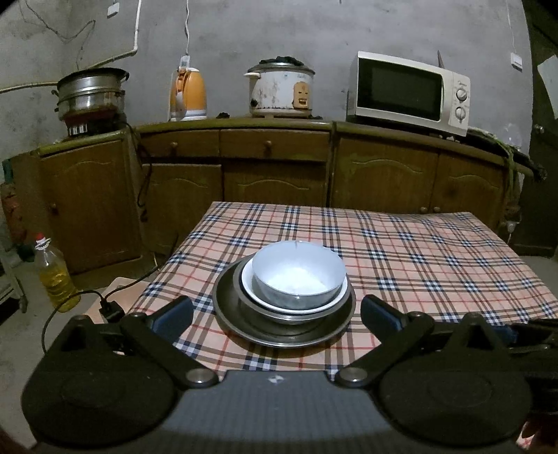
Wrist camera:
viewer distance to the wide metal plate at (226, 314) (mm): 338
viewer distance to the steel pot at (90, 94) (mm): 718
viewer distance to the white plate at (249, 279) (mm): 359
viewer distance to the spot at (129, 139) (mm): 887
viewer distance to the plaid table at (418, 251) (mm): 548
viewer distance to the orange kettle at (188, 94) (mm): 884
